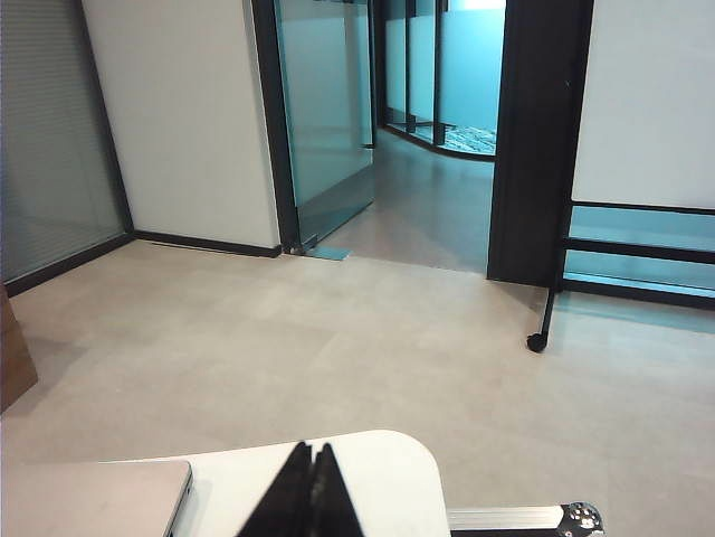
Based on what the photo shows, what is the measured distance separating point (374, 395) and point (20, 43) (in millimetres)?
2208

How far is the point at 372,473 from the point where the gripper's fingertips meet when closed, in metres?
0.344

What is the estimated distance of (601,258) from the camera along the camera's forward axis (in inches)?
84.30

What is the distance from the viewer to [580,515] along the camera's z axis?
0.581 metres

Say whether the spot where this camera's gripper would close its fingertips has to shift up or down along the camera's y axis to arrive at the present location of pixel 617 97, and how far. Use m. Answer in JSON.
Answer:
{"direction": "up", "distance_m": 0.555}

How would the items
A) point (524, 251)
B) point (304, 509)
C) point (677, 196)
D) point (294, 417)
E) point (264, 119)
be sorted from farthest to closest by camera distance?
point (264, 119) > point (524, 251) > point (677, 196) > point (294, 417) > point (304, 509)

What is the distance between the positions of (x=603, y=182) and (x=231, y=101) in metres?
1.635

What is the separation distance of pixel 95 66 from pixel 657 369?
2.869m

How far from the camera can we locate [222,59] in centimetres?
229.2

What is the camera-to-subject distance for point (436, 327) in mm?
1929

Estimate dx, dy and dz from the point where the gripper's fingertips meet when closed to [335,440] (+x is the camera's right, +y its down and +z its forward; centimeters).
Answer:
(-1.6, 11.6, 35.4)

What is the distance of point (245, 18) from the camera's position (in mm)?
2174

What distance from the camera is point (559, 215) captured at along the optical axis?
1844 mm

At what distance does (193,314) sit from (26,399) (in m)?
0.644

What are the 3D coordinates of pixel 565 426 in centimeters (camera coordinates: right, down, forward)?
(56.0, 44.3, 141.6)

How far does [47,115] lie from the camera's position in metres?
2.429

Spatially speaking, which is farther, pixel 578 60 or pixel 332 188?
pixel 332 188

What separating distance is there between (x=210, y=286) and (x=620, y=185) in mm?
1723

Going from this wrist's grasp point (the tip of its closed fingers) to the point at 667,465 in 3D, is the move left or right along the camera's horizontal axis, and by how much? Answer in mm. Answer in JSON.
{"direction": "right", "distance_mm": 766}

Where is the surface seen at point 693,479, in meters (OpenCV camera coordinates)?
(0.795, 0.513, 1.226)

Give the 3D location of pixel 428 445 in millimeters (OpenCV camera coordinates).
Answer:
(173, 481, 1370)

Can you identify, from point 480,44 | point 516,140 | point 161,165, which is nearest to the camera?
point 516,140

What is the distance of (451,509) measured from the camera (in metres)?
0.615

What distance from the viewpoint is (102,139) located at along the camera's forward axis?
2.722 m

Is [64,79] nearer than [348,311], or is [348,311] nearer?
[348,311]

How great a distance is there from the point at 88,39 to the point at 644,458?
9.669 feet
